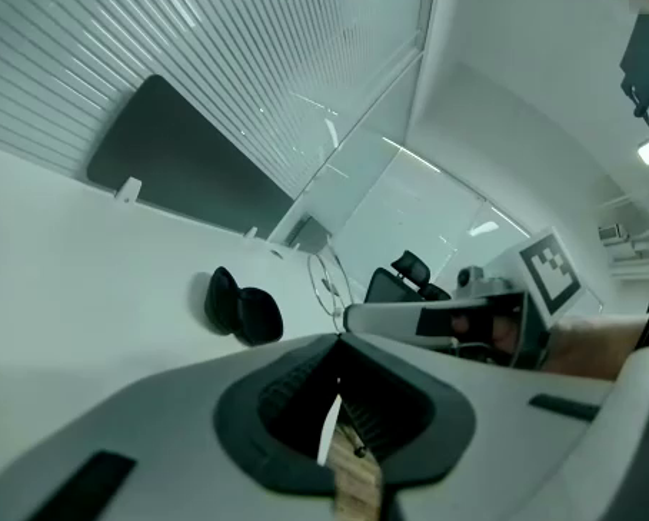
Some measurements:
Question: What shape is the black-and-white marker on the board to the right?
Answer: The marker is square.

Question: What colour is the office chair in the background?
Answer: The office chair is black.

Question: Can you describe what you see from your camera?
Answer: I see a tilted, wide-angle view of a white office-like room with a dark gripper over a pale surface, a black chair, glass panels, a person's arm and a board with a black-and-white marker.

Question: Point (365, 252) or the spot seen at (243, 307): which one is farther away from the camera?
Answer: Point (365, 252).

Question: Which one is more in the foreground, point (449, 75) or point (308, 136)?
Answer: Point (308, 136).

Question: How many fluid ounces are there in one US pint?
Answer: There are 16 US fluid ounces in one US pint.

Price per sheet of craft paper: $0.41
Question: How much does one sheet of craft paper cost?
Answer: One sheet of craft paper costs $0.41.

